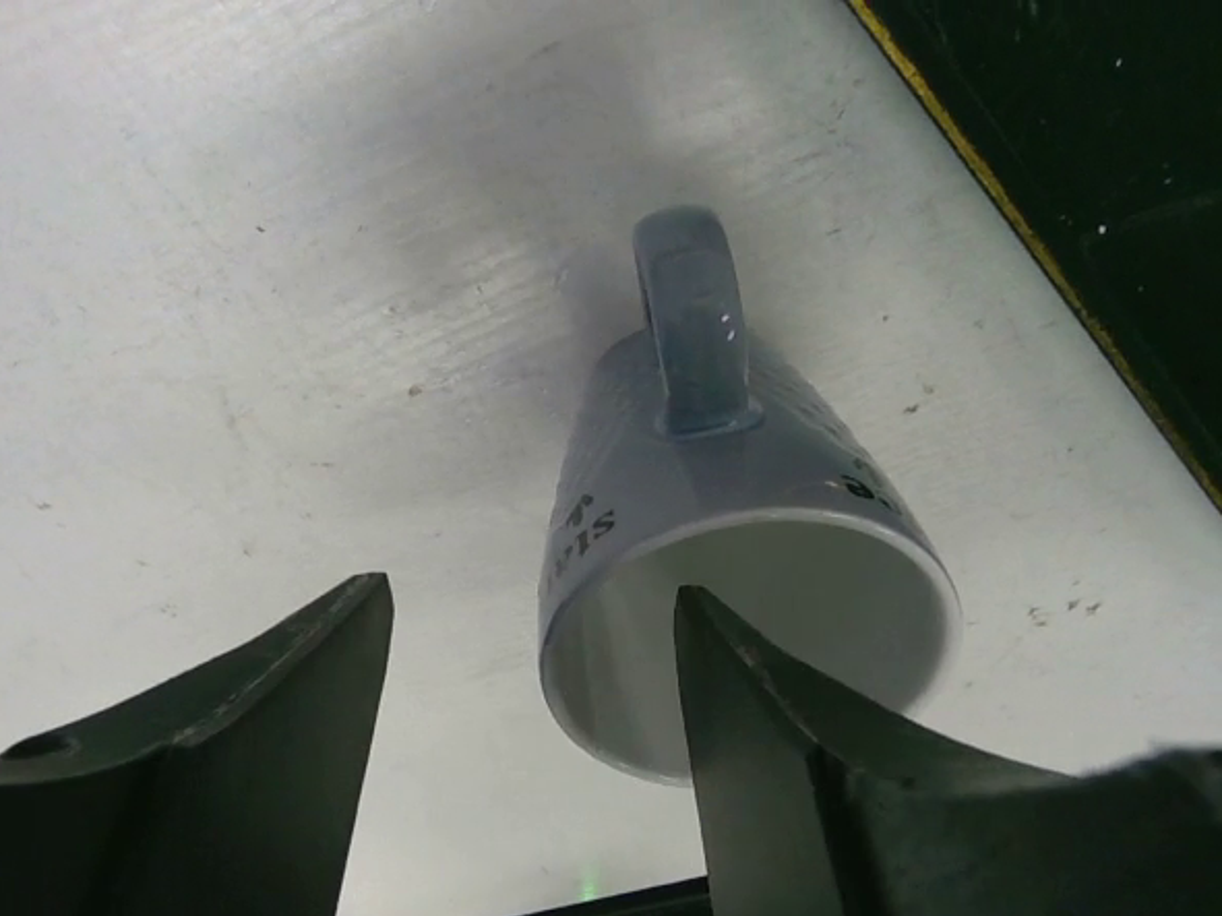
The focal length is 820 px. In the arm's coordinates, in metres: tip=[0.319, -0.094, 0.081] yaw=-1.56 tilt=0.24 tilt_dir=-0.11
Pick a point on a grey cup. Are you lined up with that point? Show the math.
Grey cup: pixel (714, 474)
Where the gripper would land: (533, 408)
Offset right in the image ≈ 0.029 m
Offset up in the image ≈ 0.034 m, ignoring height (the point only appears below the landing spot because of the viewpoint)
Image right, in the arm's axes = (cos(yaw), sin(yaw)) = (cos(-1.56), sin(-1.56)) = (0.011, -1.000)
Image up, in the arm's axes = (-sin(yaw), cos(yaw)) = (1.000, 0.011)
Move = offset right × image right + offset up × image up = 0.029 × (0.011, -1.000) + 0.034 × (1.000, 0.011) = (0.034, -0.029) m
Goal = tip + move = (0.319, -0.094) + (0.034, -0.029) = (0.353, -0.123) m
Distance to move = √(0.034² + (-0.029)²) = 0.045 m
Lined up (within 0.02 m)? 0.045 ≥ 0.02, so no
